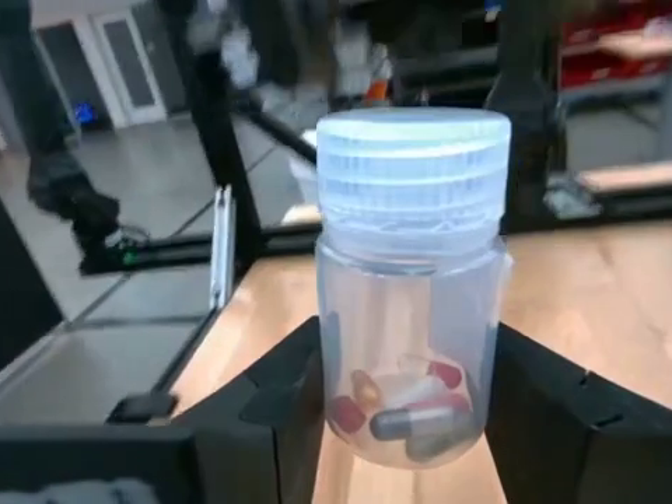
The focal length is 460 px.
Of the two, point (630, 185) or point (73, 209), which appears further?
point (73, 209)

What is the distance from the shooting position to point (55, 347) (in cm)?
216.5

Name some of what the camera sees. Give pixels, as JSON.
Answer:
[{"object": "clear bottle", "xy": [413, 282]}]

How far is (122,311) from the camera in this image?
2374 mm

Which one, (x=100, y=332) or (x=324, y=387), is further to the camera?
(x=100, y=332)

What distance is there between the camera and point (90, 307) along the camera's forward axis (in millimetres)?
2467

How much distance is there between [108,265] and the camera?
0.677 metres

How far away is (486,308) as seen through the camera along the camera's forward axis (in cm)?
7.5

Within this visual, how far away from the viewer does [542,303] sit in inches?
16.48

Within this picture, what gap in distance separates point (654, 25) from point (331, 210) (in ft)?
10.098

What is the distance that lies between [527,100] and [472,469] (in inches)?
14.68

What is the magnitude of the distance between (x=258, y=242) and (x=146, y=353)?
1.611 metres

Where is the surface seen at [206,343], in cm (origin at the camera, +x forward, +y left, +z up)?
(47.2, 13.3, -9.5)

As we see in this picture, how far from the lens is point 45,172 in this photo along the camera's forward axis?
0.606m

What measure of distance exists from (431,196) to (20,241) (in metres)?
2.457

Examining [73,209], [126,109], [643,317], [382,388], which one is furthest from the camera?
[126,109]

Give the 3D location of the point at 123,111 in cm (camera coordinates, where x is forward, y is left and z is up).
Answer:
(499.8, 230.4, 153.1)

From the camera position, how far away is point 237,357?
17.31 inches
